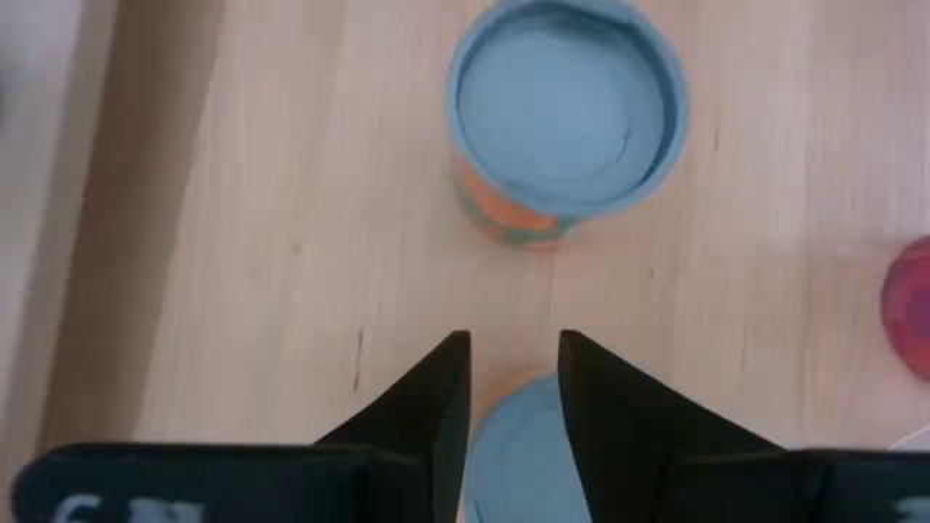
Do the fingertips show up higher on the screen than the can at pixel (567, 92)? No.
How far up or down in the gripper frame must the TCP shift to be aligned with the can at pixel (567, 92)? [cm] It's 5.6 centimeters up in the gripper's frame.
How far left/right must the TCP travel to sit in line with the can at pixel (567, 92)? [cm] Estimate: 1.7 centimeters to the right.
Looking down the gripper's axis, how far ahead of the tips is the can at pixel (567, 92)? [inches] The can at pixel (567, 92): 1.7 inches.
